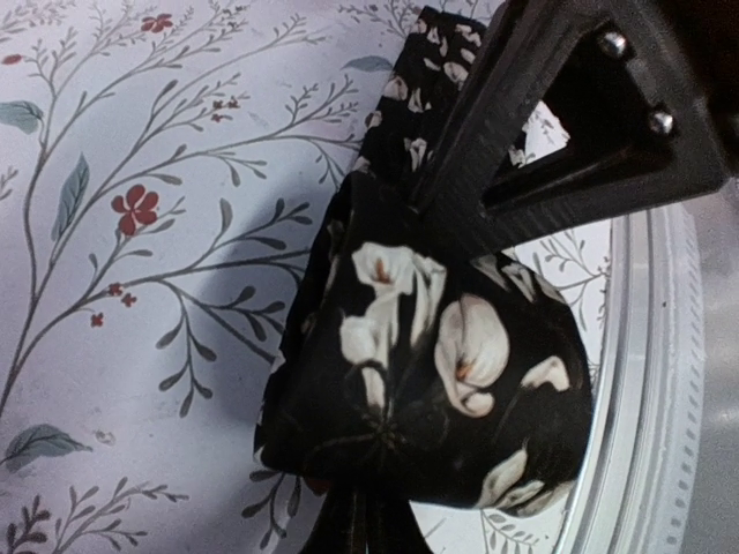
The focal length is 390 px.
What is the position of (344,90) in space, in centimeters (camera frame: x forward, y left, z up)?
(14.7, 0.9, 7.3)

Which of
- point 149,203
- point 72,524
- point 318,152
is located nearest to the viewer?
point 72,524

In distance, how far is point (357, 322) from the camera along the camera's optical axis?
0.073 m

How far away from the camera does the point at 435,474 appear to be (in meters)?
0.074

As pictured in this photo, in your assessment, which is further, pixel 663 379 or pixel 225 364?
pixel 663 379

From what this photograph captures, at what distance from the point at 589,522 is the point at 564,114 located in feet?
0.520

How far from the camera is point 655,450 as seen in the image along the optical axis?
0.506ft

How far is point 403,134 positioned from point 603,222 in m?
0.130

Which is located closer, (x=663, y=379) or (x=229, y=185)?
(x=229, y=185)

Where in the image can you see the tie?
[427,369]

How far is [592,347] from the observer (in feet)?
0.512

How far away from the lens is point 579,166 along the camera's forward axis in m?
0.091

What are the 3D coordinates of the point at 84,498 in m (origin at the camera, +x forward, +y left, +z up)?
(0.070, 0.071, -0.057)

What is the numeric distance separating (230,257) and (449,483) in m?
0.082

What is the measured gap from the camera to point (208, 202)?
0.110 metres

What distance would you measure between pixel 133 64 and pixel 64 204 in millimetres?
61

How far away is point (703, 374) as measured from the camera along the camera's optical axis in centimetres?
19.7

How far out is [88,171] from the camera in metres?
0.097
